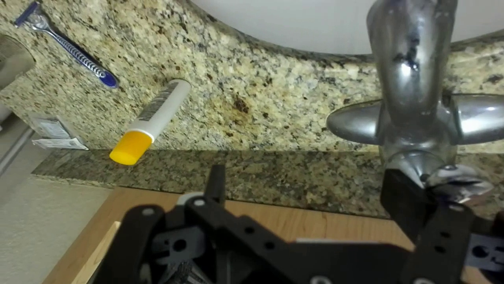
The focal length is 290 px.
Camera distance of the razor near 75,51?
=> 359 mm
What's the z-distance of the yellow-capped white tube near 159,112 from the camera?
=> 299 mm
